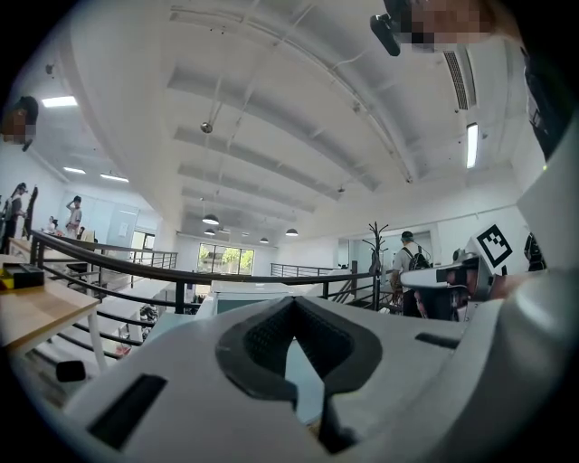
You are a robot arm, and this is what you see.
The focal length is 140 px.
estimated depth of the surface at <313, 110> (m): 1.9
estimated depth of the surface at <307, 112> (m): 2.0
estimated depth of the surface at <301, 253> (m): 5.7
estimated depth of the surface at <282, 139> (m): 2.7
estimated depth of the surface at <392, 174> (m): 3.3
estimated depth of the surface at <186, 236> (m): 4.9
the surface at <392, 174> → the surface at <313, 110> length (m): 2.9
